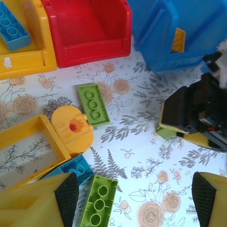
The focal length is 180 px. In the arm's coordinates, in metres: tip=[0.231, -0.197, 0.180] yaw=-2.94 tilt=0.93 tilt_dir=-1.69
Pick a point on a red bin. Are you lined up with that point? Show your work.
Red bin: at (92, 52)
Spot straight below the gripper: (85, 189)
Offset right in the image ≈ -0.010 m (measured parallel to the ground, though from here the point appears right of the landing spot)
Offset up in the image ≈ 0.185 m
Image right, in the arm's axes = (cos(yaw), sin(yaw)) = (cos(-2.94), sin(-2.94)) = (-0.980, -0.200)
Image up, in the arm's axes = (-sin(yaw), cos(yaw)) = (0.200, -0.980)
Move = offset right × image right + offset up × image up = -0.010 × (-0.980, -0.200) + 0.185 × (0.200, -0.980) = (0.047, -0.179) m
New position = tip + move = (0.231, -0.197) + (0.047, -0.179) = (0.278, -0.376) m
Distance to move = √(0.047² + (-0.179)²) = 0.185 m
Lined up (within 0.02 m)? 0.185 ≥ 0.02, so no
